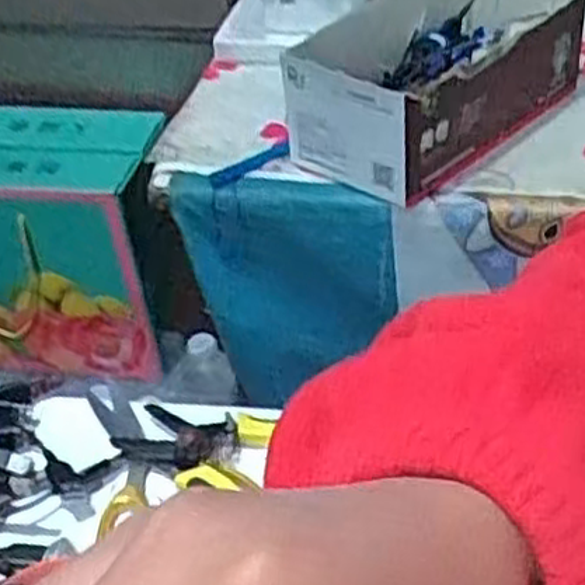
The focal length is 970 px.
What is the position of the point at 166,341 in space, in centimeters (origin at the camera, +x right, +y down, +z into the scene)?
(-14.1, 5.8, 113.1)

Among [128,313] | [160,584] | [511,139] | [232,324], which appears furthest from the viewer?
[128,313]

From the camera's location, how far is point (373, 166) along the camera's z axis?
761mm

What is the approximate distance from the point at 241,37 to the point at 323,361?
311 mm

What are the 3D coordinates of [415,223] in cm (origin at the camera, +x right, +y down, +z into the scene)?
(9.6, -5.3, 75.9)

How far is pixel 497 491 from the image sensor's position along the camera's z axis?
211 millimetres

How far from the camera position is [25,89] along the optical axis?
1.12 m

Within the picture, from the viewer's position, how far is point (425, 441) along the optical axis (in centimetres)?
22.4

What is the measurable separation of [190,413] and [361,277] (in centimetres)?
24.7

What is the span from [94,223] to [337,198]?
28.2 cm

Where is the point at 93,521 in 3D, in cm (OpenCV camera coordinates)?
(-11.6, 13.4, 57.5)

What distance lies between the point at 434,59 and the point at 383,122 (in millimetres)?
131

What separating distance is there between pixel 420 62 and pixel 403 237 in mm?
172

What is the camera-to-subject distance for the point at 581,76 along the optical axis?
90.9 centimetres

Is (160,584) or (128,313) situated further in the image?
(128,313)

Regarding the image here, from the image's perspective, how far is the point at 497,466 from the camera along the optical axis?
0.21m

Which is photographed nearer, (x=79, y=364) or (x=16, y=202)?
(x=16, y=202)

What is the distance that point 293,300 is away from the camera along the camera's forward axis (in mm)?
865

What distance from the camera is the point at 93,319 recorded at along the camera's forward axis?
1035mm

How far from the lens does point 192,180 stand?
0.81 m

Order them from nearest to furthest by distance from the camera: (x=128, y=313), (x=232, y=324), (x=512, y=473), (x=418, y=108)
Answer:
(x=512, y=473)
(x=418, y=108)
(x=232, y=324)
(x=128, y=313)

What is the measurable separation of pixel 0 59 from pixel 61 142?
0.15 m

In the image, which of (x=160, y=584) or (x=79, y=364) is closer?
(x=160, y=584)
